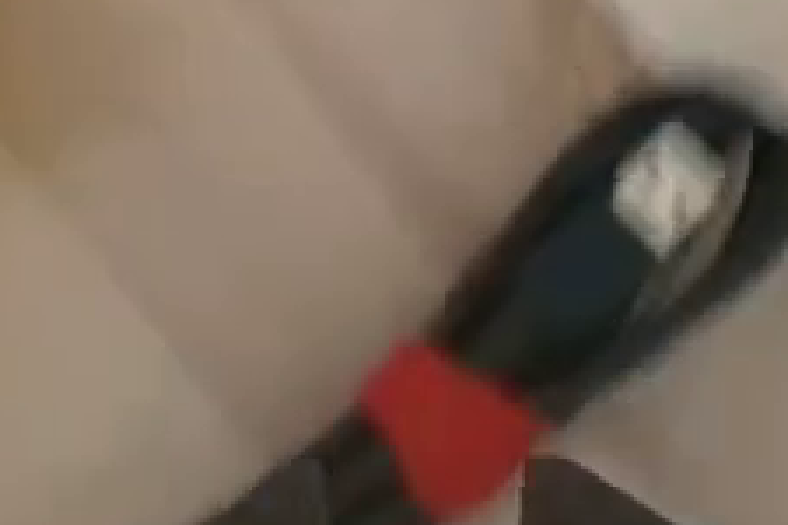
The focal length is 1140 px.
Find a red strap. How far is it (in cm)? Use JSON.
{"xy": [453, 425], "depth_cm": 16.9}
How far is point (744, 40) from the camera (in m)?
0.18
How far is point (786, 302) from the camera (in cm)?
18.6
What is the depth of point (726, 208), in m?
0.17
